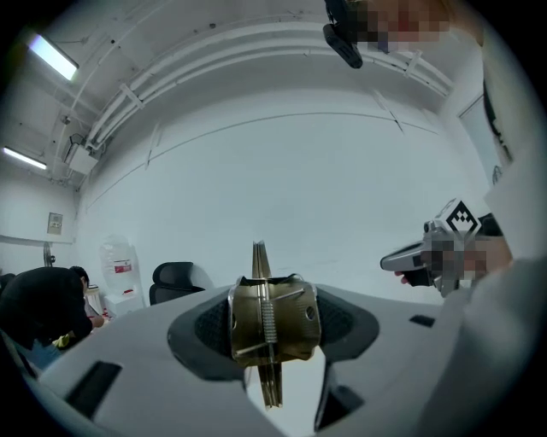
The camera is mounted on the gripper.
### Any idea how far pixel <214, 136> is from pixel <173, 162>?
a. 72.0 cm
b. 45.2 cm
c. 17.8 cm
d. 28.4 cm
b.

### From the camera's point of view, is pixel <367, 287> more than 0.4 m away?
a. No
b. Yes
b.

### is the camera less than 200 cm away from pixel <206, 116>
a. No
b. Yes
b.

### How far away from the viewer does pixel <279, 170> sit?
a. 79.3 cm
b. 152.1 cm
a.

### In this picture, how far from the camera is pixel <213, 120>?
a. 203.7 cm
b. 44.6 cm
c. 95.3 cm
c.

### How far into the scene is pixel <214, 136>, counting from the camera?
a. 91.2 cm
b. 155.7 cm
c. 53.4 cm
a.

